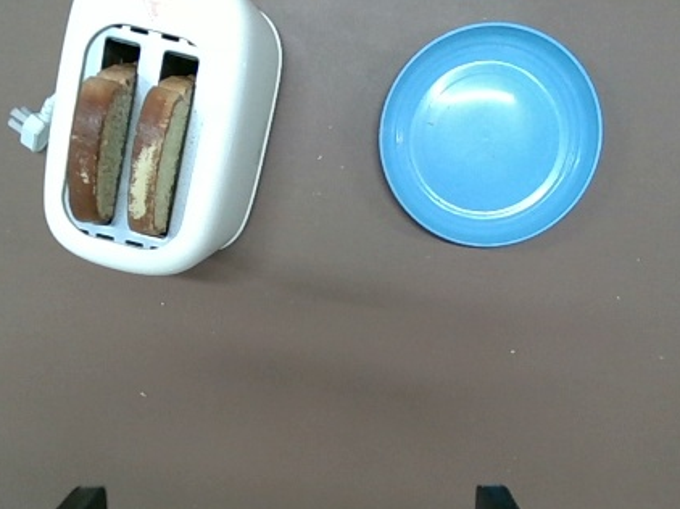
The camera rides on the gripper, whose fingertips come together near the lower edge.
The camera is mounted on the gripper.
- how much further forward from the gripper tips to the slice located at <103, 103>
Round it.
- 24 centimeters
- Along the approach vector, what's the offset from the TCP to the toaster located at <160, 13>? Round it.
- 27 centimeters
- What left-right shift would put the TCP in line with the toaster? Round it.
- left 11 centimeters
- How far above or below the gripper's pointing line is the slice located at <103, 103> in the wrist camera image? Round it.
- up 14 centimeters
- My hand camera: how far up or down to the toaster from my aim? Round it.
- up 21 centimeters
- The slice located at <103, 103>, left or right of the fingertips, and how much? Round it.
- left 13 centimeters
